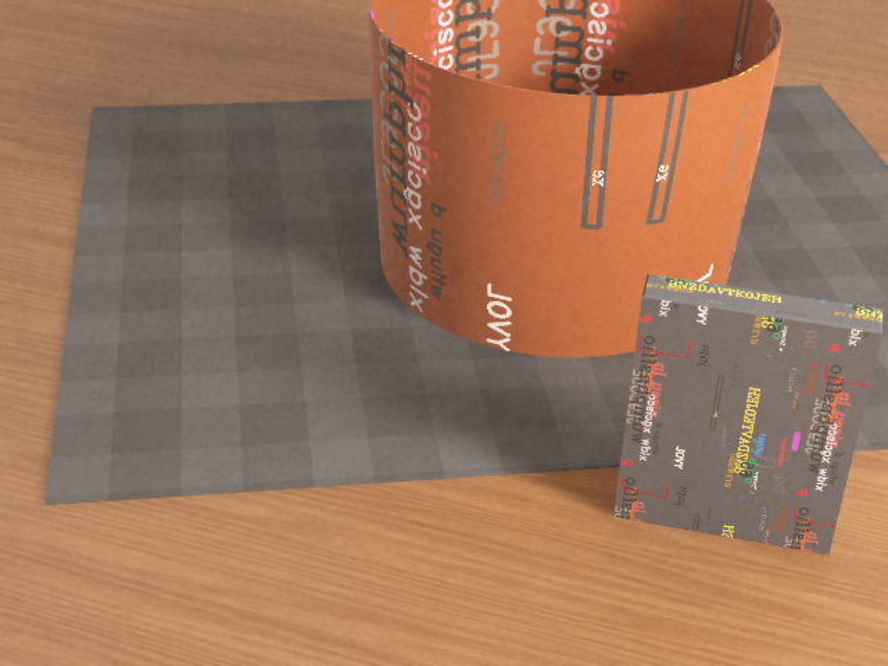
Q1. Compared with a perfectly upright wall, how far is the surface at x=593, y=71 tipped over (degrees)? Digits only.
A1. 3

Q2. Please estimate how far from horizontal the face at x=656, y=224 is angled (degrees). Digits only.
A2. 87

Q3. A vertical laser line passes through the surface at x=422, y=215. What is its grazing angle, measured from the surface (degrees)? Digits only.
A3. 3

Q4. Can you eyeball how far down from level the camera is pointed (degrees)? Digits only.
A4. 34

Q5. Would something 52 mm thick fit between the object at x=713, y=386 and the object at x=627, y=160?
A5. yes

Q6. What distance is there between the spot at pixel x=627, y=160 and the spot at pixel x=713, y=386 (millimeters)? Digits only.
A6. 102

